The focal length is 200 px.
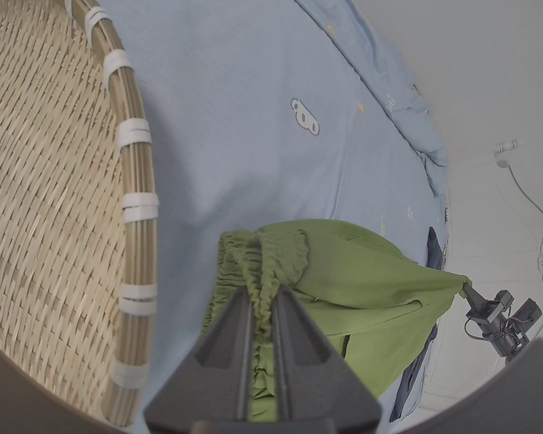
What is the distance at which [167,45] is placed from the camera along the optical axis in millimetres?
116

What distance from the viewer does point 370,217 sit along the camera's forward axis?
29.7cm

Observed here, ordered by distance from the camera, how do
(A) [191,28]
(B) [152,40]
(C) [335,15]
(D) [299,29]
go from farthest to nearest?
(C) [335,15] > (D) [299,29] > (A) [191,28] > (B) [152,40]

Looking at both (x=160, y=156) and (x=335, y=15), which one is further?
(x=335, y=15)

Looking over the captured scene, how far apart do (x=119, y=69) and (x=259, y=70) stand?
17.4 cm

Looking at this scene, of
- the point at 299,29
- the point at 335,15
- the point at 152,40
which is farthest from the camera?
the point at 335,15

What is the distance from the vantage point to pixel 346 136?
0.902 feet

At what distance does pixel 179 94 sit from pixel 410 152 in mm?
677

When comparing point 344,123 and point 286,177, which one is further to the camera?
point 344,123

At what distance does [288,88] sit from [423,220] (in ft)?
1.98

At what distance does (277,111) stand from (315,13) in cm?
31.9

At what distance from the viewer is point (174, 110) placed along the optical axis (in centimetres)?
12.4

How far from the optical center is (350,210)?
26.1 cm

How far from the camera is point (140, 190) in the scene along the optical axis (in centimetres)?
5.4

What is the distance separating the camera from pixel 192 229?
0.13 meters

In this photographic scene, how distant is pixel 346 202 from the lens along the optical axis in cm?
25.5

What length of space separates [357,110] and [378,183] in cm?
14.1

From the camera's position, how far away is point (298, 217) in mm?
196

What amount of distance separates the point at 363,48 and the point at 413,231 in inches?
18.77

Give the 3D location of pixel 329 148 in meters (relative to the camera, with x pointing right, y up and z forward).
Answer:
(0.077, 0.087, 0.242)

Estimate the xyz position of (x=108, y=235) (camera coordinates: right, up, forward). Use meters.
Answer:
(-0.084, -0.012, 0.084)

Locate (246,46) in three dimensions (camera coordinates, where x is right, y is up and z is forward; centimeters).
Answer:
(-2.6, 18.8, 16.9)

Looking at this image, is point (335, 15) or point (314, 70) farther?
point (335, 15)
